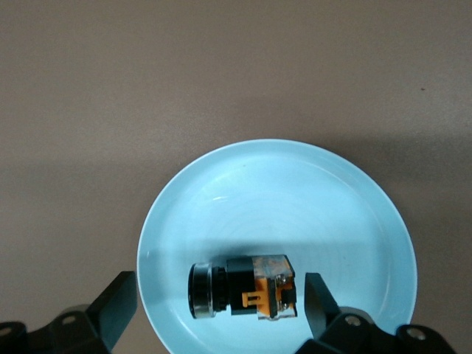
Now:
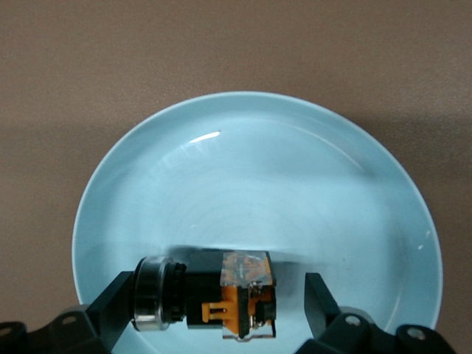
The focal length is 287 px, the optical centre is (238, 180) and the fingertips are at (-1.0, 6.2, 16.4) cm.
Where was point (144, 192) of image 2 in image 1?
[189, 214]
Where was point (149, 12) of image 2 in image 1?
[188, 84]
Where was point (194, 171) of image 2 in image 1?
[226, 196]
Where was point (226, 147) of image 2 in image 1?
[250, 177]
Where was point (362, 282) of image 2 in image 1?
[359, 275]
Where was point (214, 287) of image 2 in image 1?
[250, 281]
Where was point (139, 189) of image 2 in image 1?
[185, 212]
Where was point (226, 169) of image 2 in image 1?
[251, 194]
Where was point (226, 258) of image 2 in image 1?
[254, 261]
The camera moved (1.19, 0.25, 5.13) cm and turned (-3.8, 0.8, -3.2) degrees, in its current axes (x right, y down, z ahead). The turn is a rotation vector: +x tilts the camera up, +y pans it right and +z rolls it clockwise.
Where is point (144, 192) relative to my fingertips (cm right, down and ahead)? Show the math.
Same point in image 1: (189, 214)
Lens distortion: small
With the camera's turn undone = (189, 214) rotated by (3.8, -0.8, 3.2) degrees = (184, 192)
Shift in x = 184 - 144 = 40 px
Pixels from centre = 184 - 238 = -54 px
Depth = (focal length * move right - pixels from centre * move ahead) / shift = (287 * 1.19 - (-54) * 5.13) / 40 = (341.53 - (-277.02)) / 40 = 618.55 / 40 = 15.5 cm
Right of the camera = (x - centre x) * depth / focal length = (144 - 238) * 15.5 / 287 = -5.1 cm
Down from the camera = (y - centre y) * depth / focal length = (192 - 180) * 15.5 / 287 = 0.6 cm
Offset = (right, down, depth) - fingertips = (-5.1, 0.6, 15.5) - (-1.0, 6.2, 16.4) = (-4.1, -5.6, -0.9) cm
Between the fingers? no
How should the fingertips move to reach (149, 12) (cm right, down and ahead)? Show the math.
Same point in image 1: (188, 84)
Lens distortion: small
With the camera's turn undone = (188, 84) rotated by (3.8, -0.8, 3.2) degrees = (189, 59)
Shift in y = 59 - 12 = 47 px
Pixels from centre = 59 - 180 = -121 px
Depth = (focal length * move down - pixels from centre * move ahead) / shift = (287 * 0.25 - (-121) * 5.13) / 47 = (71.75 - (-620.73)) / 47 = 692.48 / 47 = 14.7 cm
Right of the camera = (x - centre x) * depth / focal length = (149 - 238) * 14.7 / 287 = -4.6 cm
Down from the camera = (y - centre y) * depth / focal length = (12 - 180) * 14.7 / 287 = -8.6 cm
Offset = (right, down, depth) - fingertips = (-4.6, -8.6, 14.7) - (-1.0, 6.2, 16.4) = (-3.6, -14.8, -1.7) cm
Between the fingers? no
